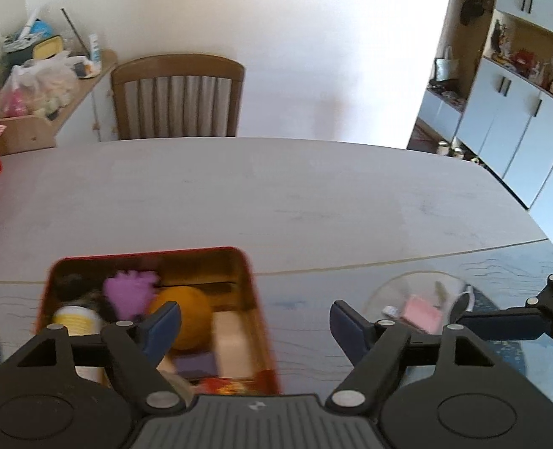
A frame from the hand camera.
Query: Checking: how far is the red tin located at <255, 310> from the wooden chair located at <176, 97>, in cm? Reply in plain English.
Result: distance from the red tin located at <255, 310> to the wooden chair located at <176, 97> is roughly 98.4 cm
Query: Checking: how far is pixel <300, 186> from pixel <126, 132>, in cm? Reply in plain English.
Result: distance from pixel <300, 186> to pixel <126, 132> is roughly 83.2 cm
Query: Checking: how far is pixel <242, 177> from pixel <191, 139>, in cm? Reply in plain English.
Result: distance from pixel <242, 177> to pixel <191, 139> is roughly 14.4 cm
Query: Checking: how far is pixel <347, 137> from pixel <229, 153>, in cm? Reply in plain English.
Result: distance from pixel <347, 137> to pixel <229, 153> is roughly 95.6 cm
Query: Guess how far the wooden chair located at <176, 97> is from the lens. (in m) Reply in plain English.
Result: Looking through the camera, the wooden chair located at <176, 97> is about 1.009 m away.
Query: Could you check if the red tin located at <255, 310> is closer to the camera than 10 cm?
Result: No.
